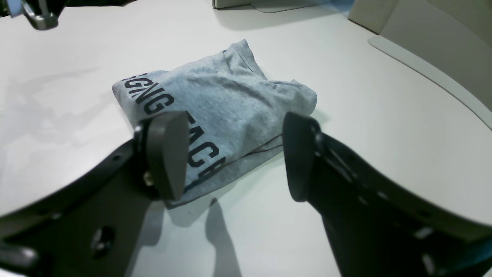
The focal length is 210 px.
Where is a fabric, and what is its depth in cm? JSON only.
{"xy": [236, 104], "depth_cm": 22.7}
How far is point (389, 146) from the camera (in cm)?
28.1
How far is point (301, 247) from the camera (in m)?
0.197
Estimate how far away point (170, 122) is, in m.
0.088
